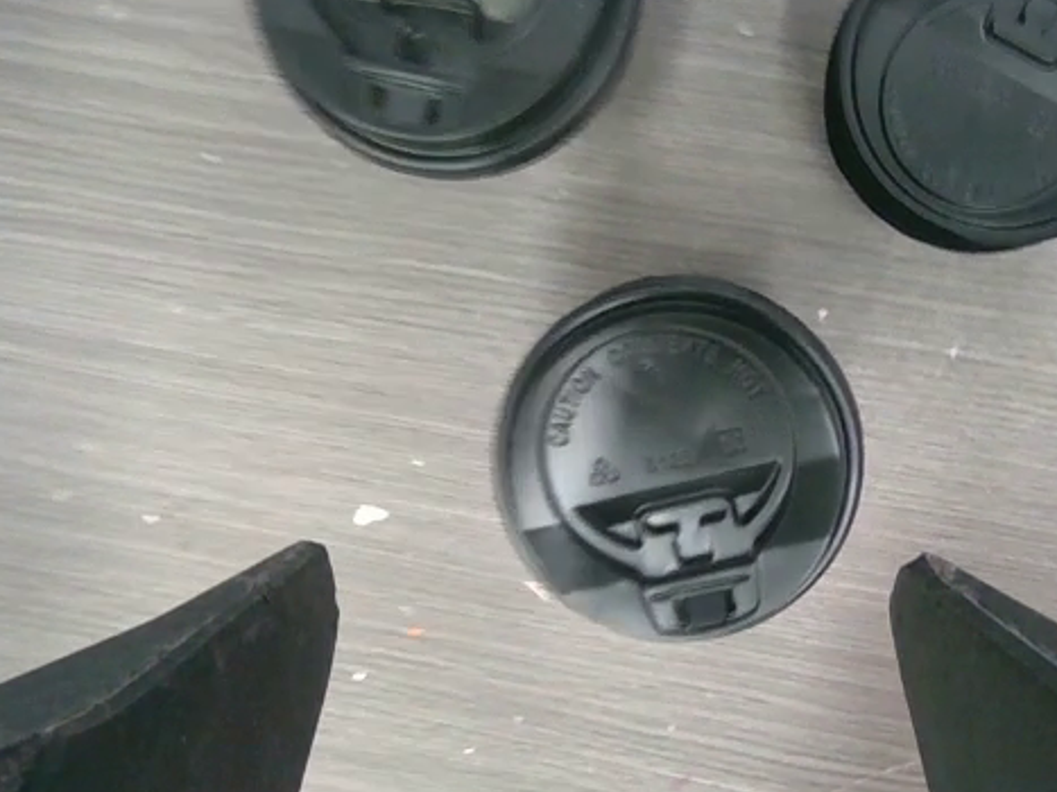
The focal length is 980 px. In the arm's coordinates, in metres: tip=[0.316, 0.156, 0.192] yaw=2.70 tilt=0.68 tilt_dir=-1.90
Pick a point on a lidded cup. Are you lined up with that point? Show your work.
Lidded cup: pixel (680, 485)
Where the gripper would land, going straight down: (648, 458)
Error right in the picture ≈ 0.007 m
Error up in the picture ≈ -0.006 m
Picture right, in the arm's axes = (cos(yaw), sin(yaw)) = (cos(2.70), sin(2.70)) = (-0.904, 0.427)
Picture up, in the arm's axes = (-sin(yaw), cos(yaw)) = (-0.427, -0.904)
Move = error right × picture right + error up × picture up = 0.007 × (-0.904, 0.427) + (-0.006) × (-0.427, -0.904) = (-0.004, 0.008) m
New position = tip + move = (0.316, 0.156) + (-0.004, 0.008) = (0.312, 0.164) m
Length of the move = √((-0.004)² + 0.008²) = 0.009 m
Lined up (within 0.02 m)? 0.009 < 0.02, so yes
